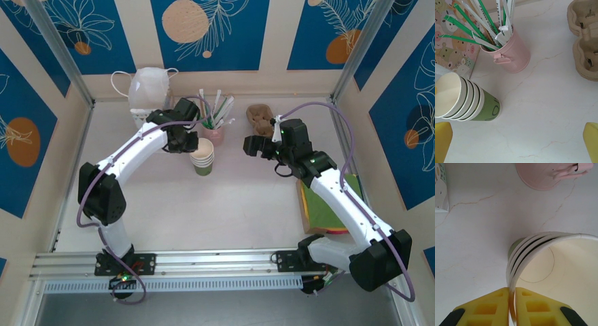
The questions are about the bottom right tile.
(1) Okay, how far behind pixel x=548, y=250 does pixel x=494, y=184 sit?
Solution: 4.3 centimeters
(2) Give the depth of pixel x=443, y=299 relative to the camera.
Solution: 23.2 centimeters
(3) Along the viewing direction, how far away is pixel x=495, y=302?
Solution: 7.0 centimeters
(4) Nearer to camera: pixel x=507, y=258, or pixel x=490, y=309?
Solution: pixel x=490, y=309
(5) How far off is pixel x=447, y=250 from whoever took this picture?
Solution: 22.4 centimeters
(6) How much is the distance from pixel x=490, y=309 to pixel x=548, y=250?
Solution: 12.7 centimeters
